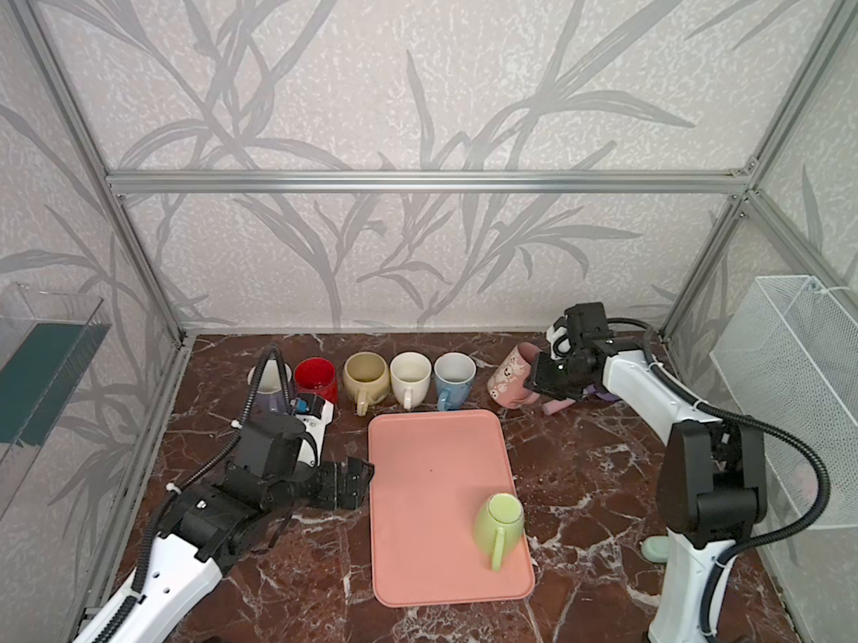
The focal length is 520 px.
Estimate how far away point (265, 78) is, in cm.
85.0
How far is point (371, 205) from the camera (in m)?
1.034
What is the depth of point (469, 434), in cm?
105.8
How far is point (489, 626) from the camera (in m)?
0.825
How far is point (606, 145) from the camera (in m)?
0.946
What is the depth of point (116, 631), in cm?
43.2
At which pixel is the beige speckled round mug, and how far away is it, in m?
(363, 374), 1.106 m
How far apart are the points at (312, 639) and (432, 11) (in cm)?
98.3
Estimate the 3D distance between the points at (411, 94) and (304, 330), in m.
0.589
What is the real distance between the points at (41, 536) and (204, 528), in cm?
51.8
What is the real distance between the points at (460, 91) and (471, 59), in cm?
5.0
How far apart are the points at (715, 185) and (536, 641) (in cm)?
87.2
